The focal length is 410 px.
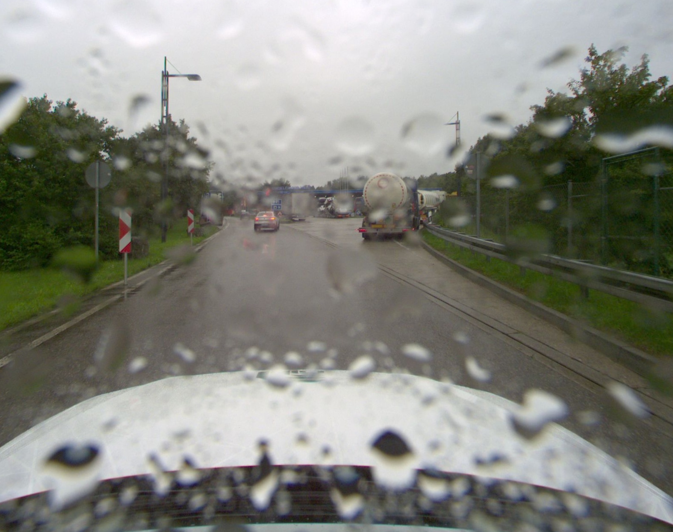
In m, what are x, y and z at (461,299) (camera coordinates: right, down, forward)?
(2.01, 0.51, 7.33)

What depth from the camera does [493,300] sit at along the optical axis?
7.23 meters

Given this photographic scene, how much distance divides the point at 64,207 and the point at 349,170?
41.5 ft

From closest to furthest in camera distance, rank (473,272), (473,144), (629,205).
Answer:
(473,272) → (629,205) → (473,144)

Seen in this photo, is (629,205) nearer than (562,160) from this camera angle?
Yes

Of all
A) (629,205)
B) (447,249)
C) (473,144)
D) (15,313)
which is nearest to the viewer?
(15,313)

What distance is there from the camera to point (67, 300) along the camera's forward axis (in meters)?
6.90

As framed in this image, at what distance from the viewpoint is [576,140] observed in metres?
18.5

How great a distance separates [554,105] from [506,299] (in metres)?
13.7

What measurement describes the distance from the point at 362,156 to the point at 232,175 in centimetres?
2082

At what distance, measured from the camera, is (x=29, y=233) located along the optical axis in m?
10.1

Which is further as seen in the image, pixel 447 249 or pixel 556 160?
pixel 556 160

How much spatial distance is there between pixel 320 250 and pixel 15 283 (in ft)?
32.7

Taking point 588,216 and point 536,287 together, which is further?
point 588,216

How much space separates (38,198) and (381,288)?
9572 mm

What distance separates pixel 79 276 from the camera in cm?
897

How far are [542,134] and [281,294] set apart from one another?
52.1 ft

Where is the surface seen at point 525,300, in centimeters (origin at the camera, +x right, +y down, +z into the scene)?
(274, 47, 668)

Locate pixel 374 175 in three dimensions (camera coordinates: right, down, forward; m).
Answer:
(1.71, -4.36, 19.96)

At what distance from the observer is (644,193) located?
1658 centimetres

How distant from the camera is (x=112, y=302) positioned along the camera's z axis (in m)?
8.35

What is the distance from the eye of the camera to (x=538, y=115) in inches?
733

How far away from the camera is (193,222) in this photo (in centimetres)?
1740
